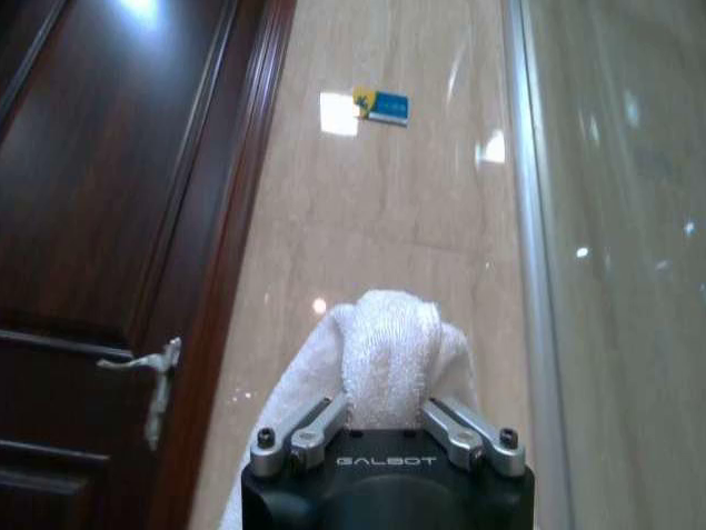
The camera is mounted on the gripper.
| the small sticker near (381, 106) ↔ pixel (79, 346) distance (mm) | 718 |
